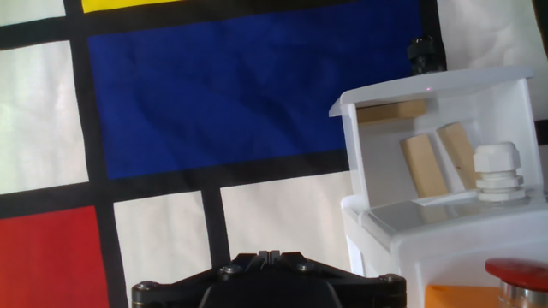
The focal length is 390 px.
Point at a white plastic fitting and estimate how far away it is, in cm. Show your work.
Position in the image: (497, 162)
Opposite edges: (494, 144), (502, 200)
Span in pixels = sqrt((502 - 494)^2 + (200 - 144)^2) = 57 px
True span: about 3.7 cm
Depth = focal length * true span / span in pixels = 390 * 3.7 / 57 = 25.3 cm
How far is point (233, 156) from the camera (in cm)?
42.4
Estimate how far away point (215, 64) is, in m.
0.425
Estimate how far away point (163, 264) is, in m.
0.425
